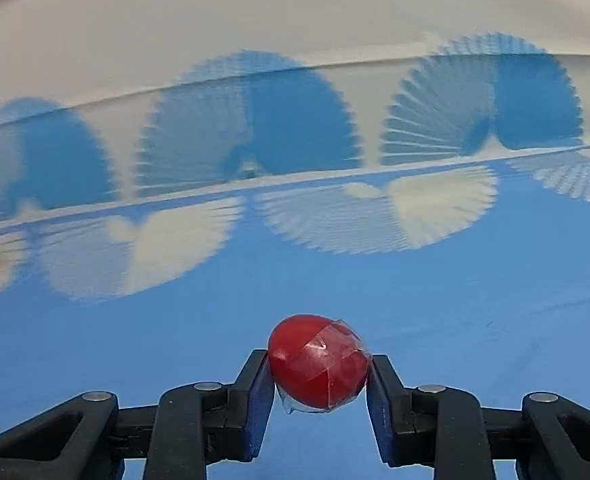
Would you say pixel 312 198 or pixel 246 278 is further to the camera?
pixel 312 198

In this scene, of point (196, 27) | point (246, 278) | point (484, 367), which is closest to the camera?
point (484, 367)

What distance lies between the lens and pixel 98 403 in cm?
8.9

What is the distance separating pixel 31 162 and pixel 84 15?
20.4 cm

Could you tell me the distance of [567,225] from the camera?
1.511 ft

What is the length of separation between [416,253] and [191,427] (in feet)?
1.373

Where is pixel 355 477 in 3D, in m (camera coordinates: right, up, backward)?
(0.037, -0.149, -0.292)

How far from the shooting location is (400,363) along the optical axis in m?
0.367

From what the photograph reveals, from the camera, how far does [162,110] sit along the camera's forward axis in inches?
23.35

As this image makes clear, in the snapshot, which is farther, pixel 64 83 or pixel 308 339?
pixel 64 83

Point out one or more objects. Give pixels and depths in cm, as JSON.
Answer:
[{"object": "small red fruit", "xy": [318, 361], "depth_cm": 13.1}]

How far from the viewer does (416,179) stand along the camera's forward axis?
593mm

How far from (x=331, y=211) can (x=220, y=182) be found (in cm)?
15.1

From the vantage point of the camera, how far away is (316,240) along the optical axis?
1.743 feet

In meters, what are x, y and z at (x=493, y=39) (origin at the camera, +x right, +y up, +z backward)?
(0.241, 0.248, -0.554)

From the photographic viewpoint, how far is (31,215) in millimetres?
629

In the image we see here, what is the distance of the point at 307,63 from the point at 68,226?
0.375 meters

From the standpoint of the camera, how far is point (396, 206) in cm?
55.4
